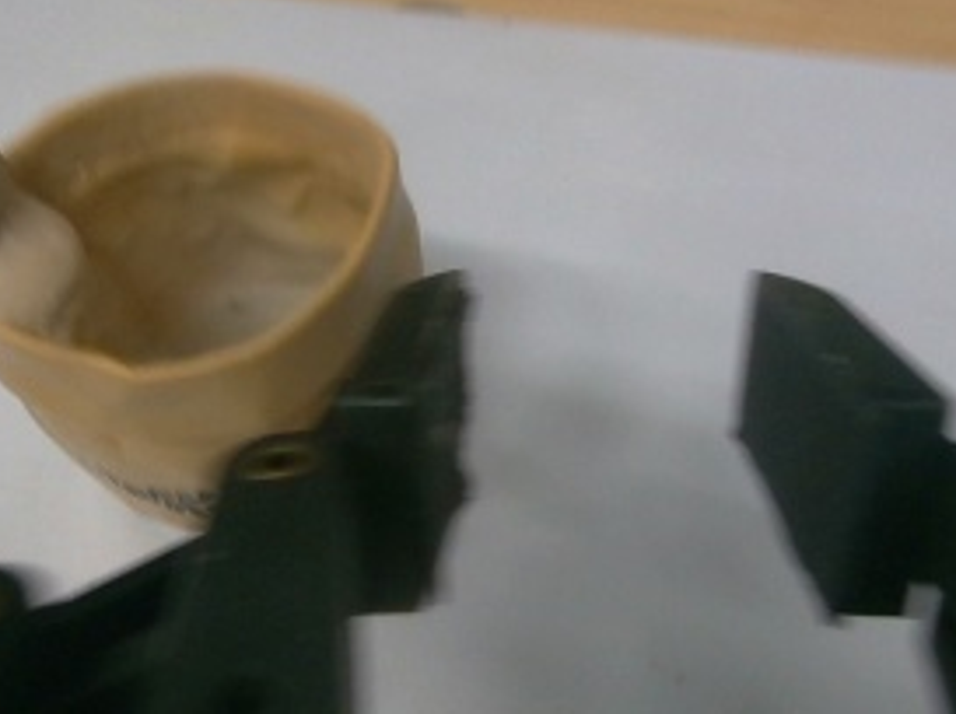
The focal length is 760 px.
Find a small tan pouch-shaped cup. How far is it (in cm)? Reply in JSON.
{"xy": [218, 176], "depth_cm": 16.2}
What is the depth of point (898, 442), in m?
0.071
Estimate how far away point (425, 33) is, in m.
0.289
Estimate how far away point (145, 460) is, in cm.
12.4
